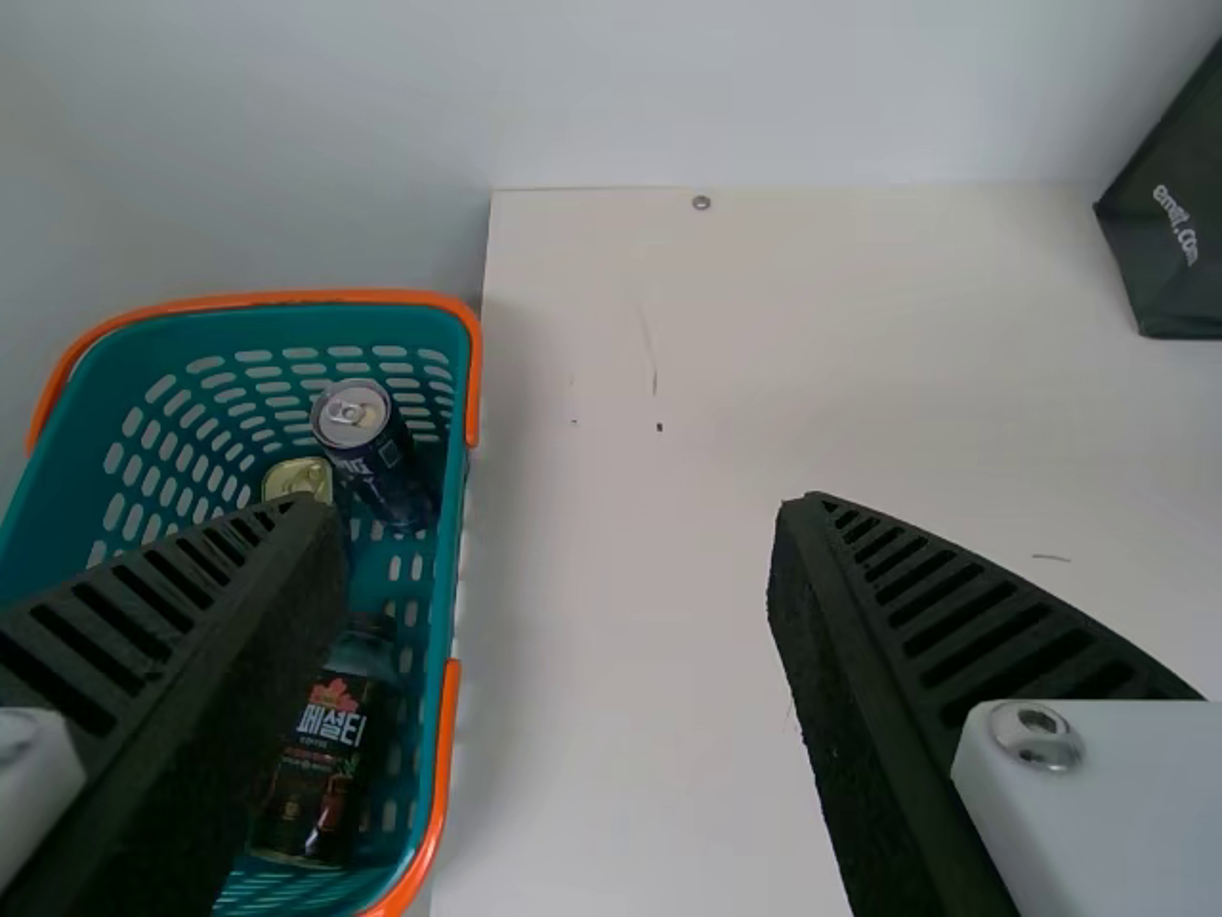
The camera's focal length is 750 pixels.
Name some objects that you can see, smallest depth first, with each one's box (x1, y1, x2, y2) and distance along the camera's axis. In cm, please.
1. dark plastic bottle: [250, 613, 397, 869], 46.5 cm
2. dark blue soda can: [311, 378, 437, 531], 49.7 cm
3. black bag: [1094, 42, 1222, 338], 51.3 cm
4. teal plastic basket: [0, 290, 479, 915], 53.6 cm
5. gold can: [262, 457, 334, 504], 59.4 cm

